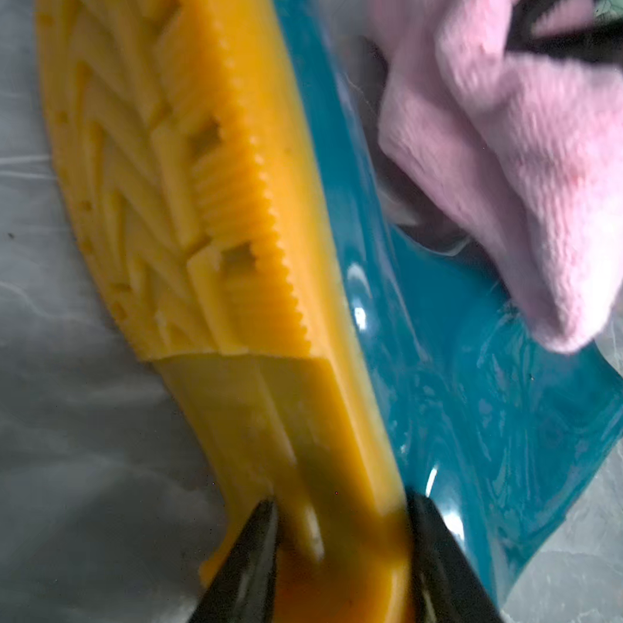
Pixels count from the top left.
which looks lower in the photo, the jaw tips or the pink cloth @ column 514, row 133 the jaw tips
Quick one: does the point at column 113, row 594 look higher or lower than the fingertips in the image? lower
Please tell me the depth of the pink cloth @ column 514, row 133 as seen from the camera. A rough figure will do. approx. 5 in
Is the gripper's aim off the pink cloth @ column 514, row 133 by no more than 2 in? nope
